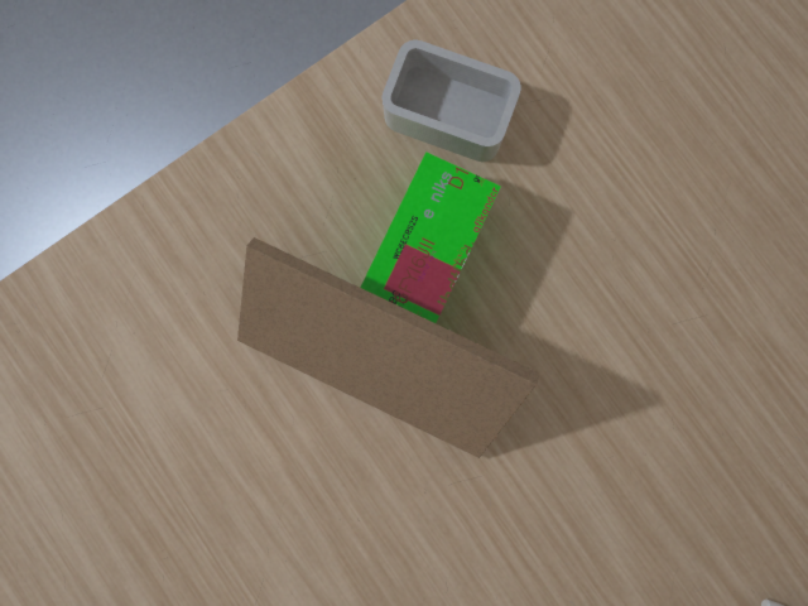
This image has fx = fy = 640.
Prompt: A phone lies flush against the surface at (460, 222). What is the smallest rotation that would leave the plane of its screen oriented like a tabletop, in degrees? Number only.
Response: 0

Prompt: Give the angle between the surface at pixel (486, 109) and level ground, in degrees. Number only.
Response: 0

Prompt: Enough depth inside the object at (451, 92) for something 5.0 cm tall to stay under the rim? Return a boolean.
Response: False

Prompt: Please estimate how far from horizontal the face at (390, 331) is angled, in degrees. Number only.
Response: 52

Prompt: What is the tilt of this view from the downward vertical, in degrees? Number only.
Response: 5

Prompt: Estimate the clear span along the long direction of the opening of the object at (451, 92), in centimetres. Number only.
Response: 6.4

